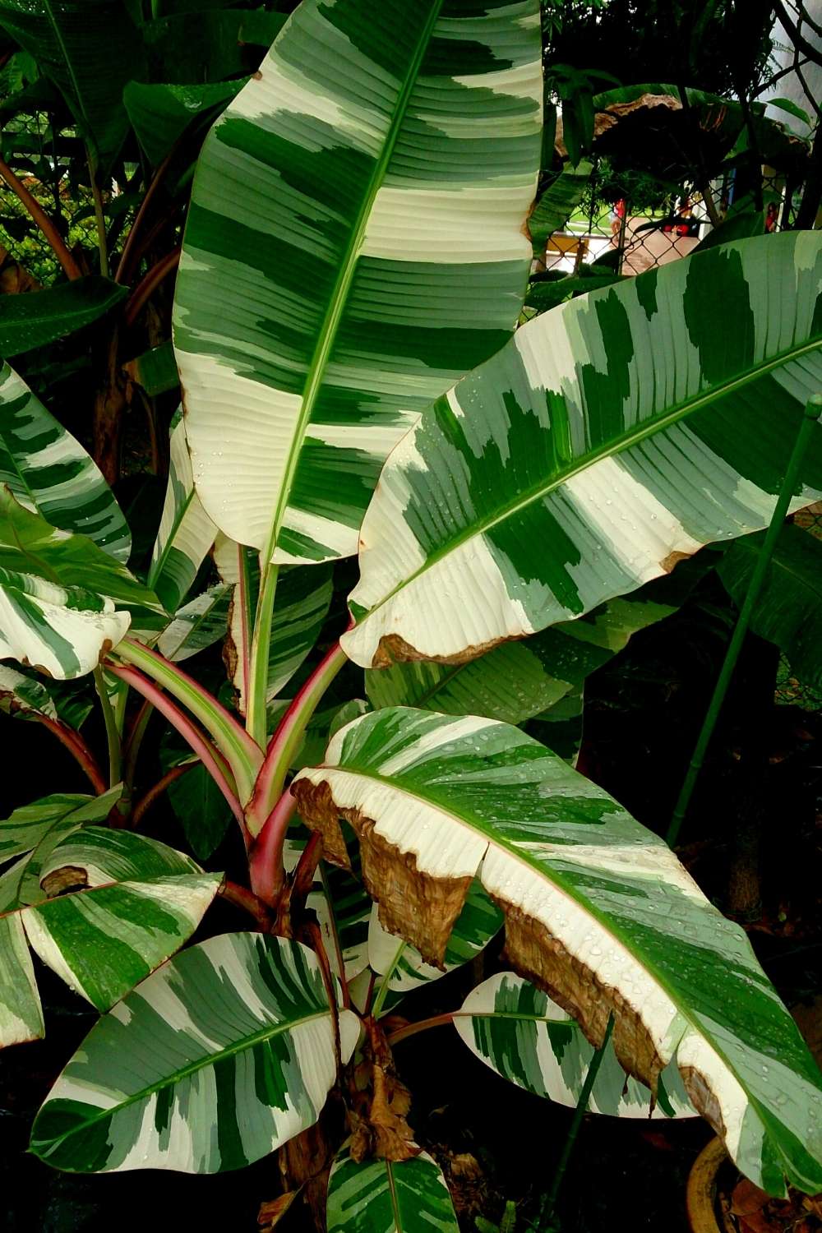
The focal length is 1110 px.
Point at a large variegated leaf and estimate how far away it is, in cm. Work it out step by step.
Location: (199, 1064)
Edges: (39, 1156), (325, 993)
Size in pixels = √((325 − 39)² + (1156 − 993)²) = 329 px
Real size ≈ 38.0 cm
Depth = focal length × real size / size in pixels = 1110 × 38.0 / 329 = 128.2 cm
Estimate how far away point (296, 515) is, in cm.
134.3
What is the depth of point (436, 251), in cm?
131.0
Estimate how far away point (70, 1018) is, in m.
1.754
